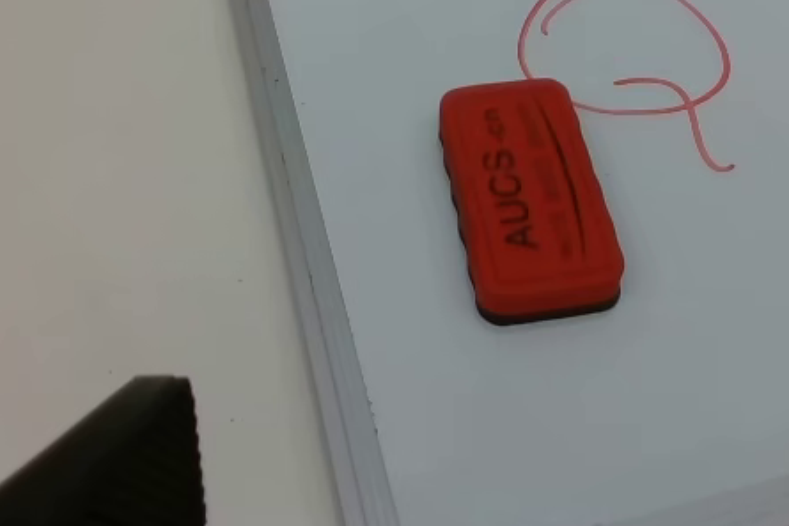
Operator: the eraser, width
In mm, please.
Robot: approx. 59 millimeters
Operator: How far away from the viewer does the eraser sit in mm?
Robot: approx. 433 millimeters
